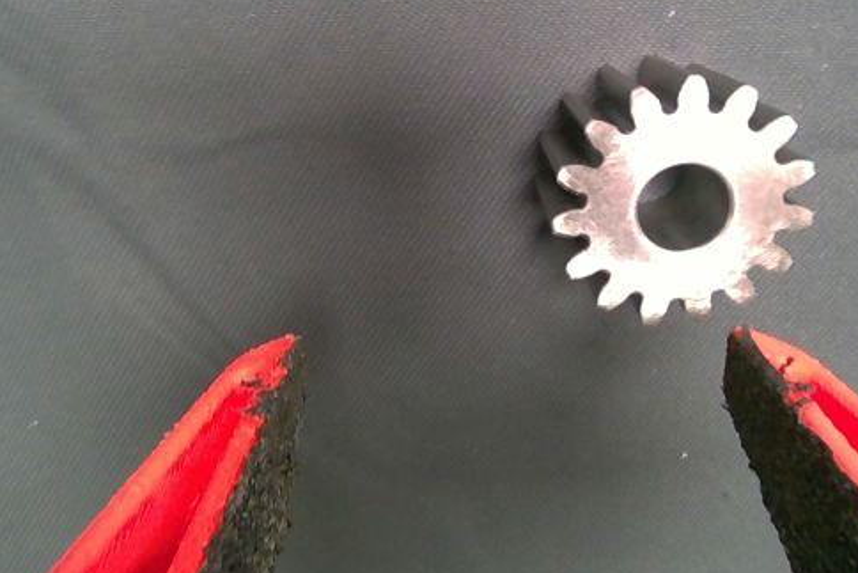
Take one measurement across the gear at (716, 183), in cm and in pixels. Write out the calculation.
Real size ≈ 3.6 cm
Opposite edges: (584, 197), (812, 173)
Apparent size = √((812 - 584)² + (197 - 173)²) = 229 px
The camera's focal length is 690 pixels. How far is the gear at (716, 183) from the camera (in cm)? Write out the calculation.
Depth = focal length · real size / apparent size = 690 · 3.6 / 229 = 10.8 cm
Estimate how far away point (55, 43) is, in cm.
12.5
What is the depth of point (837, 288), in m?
0.139
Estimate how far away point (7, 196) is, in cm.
13.3
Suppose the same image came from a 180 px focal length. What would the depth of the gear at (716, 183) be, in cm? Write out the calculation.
Depth = focal length · real size / apparent size = 180 · 3.6 / 229 = 2.8 cm
